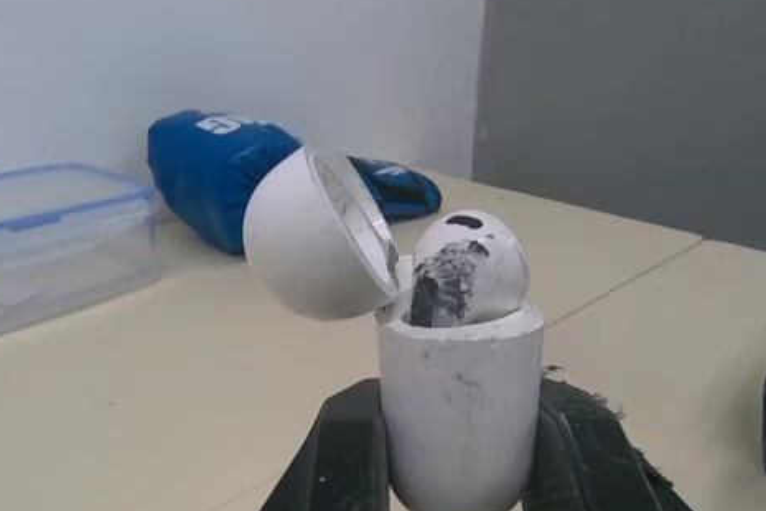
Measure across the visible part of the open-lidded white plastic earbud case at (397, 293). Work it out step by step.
Physical size: about 4.8 cm
Edges: (304, 148), (523, 488)
Apparent size = sqrt((523 - 304)^2 + (488 - 148)^2) = 404 px
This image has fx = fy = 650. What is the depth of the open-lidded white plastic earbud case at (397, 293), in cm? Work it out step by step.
Depth = focal length * physical size / apparent size = 650 * 4.8 / 404 = 7.7 cm
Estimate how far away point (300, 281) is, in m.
0.074
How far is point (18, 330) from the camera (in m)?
0.448
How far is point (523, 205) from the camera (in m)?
0.774
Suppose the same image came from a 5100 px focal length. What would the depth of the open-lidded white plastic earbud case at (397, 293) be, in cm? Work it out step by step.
Depth = focal length * physical size / apparent size = 5100 * 4.8 / 404 = 60.6 cm
